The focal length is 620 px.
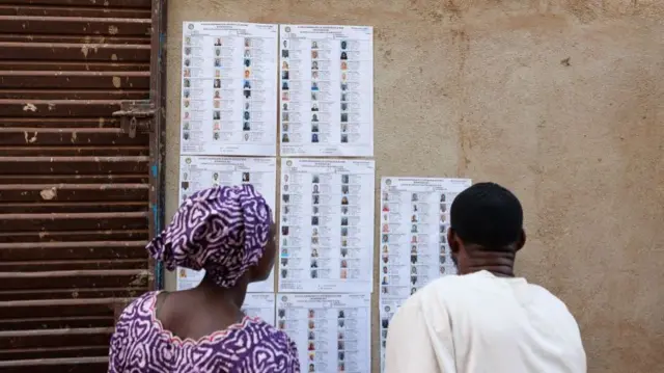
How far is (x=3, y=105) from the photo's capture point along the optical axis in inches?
109

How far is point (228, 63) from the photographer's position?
2.86 meters

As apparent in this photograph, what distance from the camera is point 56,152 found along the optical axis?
2762mm

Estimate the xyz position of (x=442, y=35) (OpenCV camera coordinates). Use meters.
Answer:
(0.54, -0.73, 3.00)

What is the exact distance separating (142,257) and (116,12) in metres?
1.12

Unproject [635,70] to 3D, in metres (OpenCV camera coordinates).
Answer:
(1.53, -0.59, 3.11)

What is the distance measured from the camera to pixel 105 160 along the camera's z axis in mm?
2754

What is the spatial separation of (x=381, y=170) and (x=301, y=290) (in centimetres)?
67

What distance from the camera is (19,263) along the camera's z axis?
2.70m

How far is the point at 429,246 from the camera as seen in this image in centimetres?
290

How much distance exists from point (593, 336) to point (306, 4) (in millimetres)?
2113

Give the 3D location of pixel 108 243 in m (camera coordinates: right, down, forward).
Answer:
(-0.99, 0.25, 2.72)

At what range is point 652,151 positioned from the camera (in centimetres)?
307

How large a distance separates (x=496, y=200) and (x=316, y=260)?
119cm

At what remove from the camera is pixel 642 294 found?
3.02 meters

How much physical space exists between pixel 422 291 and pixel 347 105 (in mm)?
1294

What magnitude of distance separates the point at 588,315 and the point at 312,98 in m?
1.69

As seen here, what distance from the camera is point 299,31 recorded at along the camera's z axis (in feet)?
9.55
